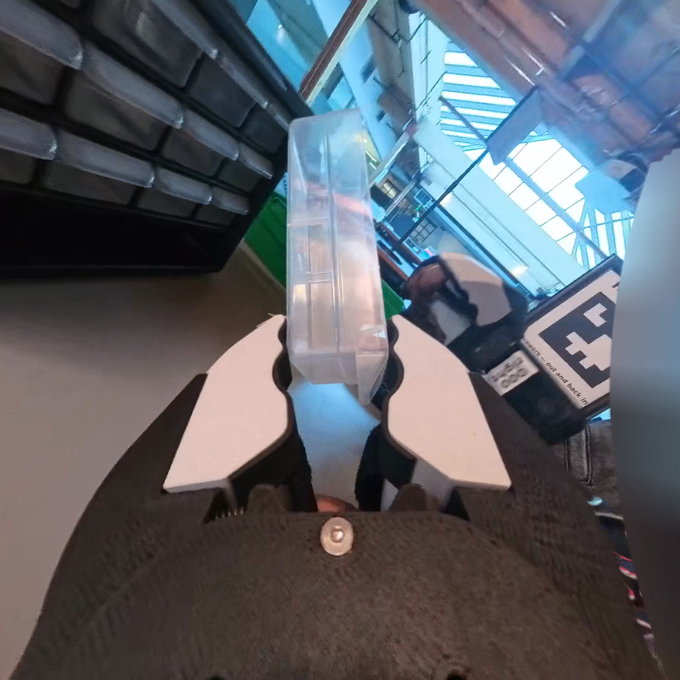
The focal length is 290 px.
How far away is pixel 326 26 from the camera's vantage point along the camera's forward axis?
4.736m

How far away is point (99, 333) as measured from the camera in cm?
20.9

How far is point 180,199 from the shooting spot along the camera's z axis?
25.5cm

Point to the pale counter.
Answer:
(110, 368)

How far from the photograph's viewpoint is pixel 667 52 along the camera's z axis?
247.4cm

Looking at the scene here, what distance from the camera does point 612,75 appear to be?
115.76 inches

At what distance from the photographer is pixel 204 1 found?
155mm

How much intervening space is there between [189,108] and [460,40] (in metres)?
4.950

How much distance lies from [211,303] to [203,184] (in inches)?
4.79

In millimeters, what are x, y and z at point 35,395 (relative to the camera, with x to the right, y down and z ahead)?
(-169, 31, 158)

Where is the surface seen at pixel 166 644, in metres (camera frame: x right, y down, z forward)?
(-0.024, 0.041, 0.039)

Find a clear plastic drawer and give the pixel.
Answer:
(331,257)

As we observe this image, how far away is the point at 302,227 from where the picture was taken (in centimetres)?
12.6

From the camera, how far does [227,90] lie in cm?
20.9

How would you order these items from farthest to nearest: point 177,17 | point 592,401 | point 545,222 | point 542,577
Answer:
point 545,222 → point 592,401 → point 177,17 → point 542,577

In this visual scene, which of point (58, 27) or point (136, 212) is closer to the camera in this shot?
point (58, 27)

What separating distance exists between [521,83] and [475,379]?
190.79 inches

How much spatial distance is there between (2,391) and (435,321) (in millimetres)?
257

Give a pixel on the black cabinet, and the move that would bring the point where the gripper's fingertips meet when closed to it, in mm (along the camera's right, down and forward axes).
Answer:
(121, 147), offset (-142, -116, 43)

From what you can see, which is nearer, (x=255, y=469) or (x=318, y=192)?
(x=255, y=469)
